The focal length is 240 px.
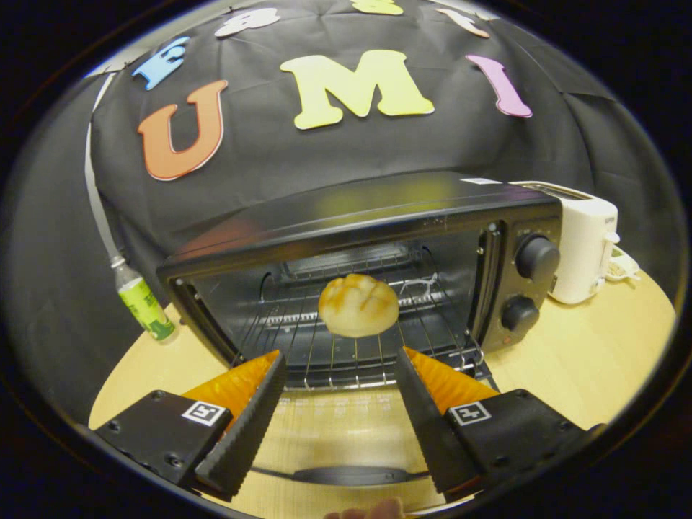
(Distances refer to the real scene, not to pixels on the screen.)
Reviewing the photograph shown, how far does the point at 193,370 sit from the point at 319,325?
21.4 centimetres

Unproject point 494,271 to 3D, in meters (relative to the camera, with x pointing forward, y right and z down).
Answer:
(0.147, 0.108, 0.009)

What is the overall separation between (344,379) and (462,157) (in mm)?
568

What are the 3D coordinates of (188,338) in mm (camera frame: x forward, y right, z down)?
(334, -284, 160)

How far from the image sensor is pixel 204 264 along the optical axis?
140 millimetres

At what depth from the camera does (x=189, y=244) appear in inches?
7.12

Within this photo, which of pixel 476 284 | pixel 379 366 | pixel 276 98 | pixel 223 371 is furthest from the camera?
pixel 276 98

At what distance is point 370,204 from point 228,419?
17.4 cm

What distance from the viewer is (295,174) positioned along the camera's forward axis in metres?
0.477

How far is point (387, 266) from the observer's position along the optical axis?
382 mm

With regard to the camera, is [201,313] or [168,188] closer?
[201,313]

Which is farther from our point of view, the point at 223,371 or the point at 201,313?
the point at 223,371

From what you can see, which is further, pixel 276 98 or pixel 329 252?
pixel 276 98

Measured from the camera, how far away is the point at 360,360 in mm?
223

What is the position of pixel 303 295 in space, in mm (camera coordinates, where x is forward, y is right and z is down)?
(335, -62, 59)

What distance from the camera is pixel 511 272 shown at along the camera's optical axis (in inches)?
5.64

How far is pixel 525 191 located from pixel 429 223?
4.41 inches

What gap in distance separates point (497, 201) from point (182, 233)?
0.635 m

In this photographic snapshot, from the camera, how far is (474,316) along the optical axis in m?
0.174

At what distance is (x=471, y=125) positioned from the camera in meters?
0.436

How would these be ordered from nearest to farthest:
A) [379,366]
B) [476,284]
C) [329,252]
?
[329,252] < [476,284] < [379,366]

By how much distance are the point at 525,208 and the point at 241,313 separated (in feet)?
0.903

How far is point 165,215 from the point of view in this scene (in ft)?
1.561
